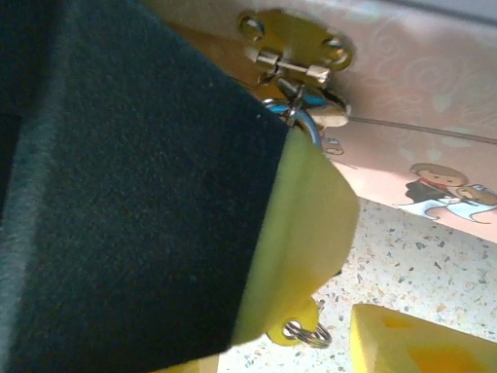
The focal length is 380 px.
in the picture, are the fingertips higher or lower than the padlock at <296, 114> In the picture, the fingertips appear lower than the padlock at <296, 114>.
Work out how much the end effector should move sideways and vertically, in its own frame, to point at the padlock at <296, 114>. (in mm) The gripper should go 3 millimeters right and 47 millimeters up.
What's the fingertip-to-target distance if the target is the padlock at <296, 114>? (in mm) My estimate: 50 millimeters.
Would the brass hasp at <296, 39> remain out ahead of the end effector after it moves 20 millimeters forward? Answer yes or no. no
